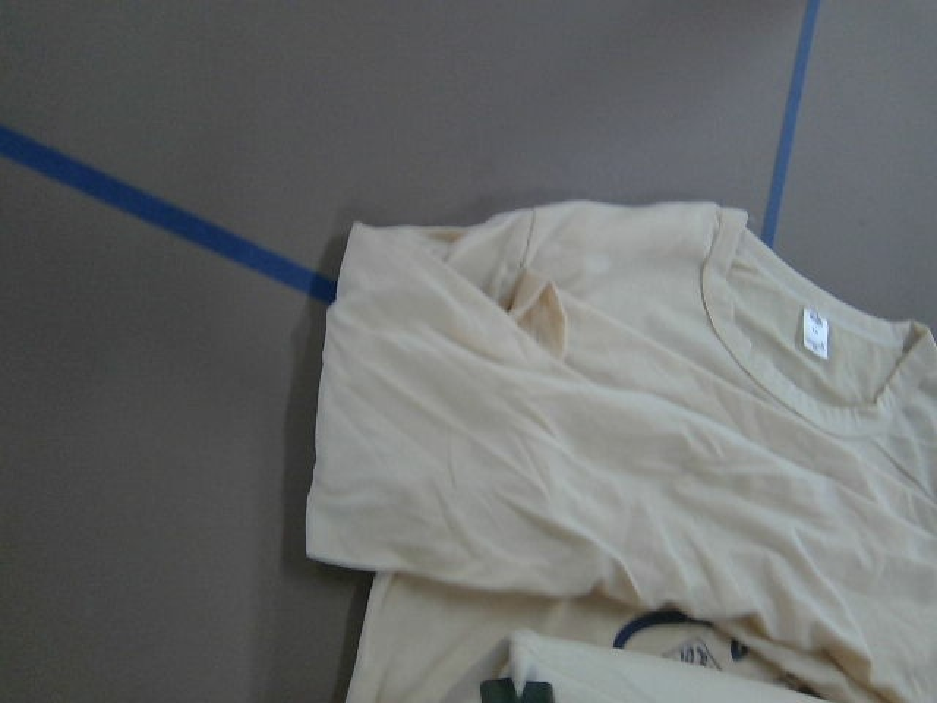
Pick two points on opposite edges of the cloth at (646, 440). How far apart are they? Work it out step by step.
Actual span ≈ 20.9 cm
Edges: (609, 600), (701, 203)
Apparent span = √((701 − 609)² + (600 − 203)²) = 408 px
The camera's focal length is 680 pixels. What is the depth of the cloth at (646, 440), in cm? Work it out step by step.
Depth = focal length × actual span ÷ apparent span = 680 × 20.9 ÷ 408 = 34.8 cm
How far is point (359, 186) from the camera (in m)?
0.299
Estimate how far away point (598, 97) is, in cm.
36.2
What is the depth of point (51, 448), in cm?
23.7
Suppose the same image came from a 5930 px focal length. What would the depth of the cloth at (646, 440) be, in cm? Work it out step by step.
Depth = focal length × actual span ÷ apparent span = 5930 × 20.9 ÷ 408 = 303.8 cm
